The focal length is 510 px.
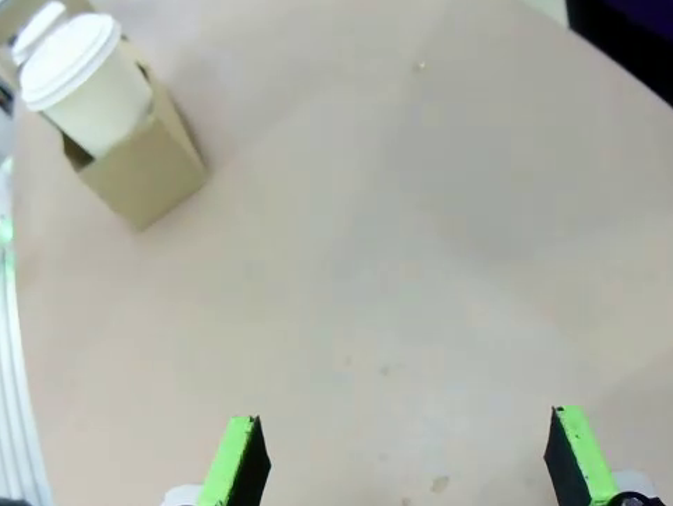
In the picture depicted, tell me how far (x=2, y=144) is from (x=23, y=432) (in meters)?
2.042

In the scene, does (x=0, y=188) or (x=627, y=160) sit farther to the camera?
(x=0, y=188)

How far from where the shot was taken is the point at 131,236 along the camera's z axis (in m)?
0.444

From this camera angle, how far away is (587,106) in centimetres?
36.5

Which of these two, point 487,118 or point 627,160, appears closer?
point 627,160

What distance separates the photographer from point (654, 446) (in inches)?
9.42

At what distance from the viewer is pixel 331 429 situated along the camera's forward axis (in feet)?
1.004

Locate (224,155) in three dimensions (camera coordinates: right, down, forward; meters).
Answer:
(-0.103, -0.089, 0.453)

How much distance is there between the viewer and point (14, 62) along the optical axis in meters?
0.341

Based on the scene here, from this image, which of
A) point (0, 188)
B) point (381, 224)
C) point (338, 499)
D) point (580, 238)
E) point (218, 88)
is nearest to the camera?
point (338, 499)

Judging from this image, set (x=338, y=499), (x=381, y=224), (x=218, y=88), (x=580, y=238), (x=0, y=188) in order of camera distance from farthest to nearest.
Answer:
(x=0, y=188)
(x=218, y=88)
(x=381, y=224)
(x=580, y=238)
(x=338, y=499)

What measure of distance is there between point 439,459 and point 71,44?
369 millimetres

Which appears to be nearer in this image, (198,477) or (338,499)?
(338,499)

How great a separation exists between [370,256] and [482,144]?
124mm

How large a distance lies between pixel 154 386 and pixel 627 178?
1.264ft

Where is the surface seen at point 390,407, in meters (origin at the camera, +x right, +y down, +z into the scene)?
(0.032, 0.095, 0.301)

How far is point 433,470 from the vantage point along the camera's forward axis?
0.275 meters

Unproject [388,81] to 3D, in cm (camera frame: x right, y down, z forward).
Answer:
(4.5, -15.4, 43.7)

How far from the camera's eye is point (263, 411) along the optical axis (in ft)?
1.068

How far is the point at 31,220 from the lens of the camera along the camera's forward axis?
1.703 feet

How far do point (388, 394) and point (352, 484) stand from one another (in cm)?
6.0

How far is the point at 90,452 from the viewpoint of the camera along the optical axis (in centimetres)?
35.2

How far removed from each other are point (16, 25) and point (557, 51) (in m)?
0.460
